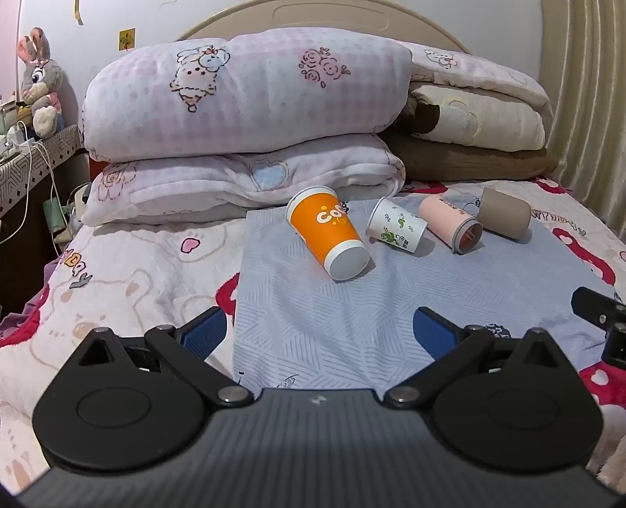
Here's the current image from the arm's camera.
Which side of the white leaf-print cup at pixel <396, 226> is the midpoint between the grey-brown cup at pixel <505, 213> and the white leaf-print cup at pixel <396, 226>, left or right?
right
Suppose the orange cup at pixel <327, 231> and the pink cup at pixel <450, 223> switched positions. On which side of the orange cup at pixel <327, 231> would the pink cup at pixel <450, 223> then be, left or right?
left
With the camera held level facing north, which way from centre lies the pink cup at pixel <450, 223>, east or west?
east
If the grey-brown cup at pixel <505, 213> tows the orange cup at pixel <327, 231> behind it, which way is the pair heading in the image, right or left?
right
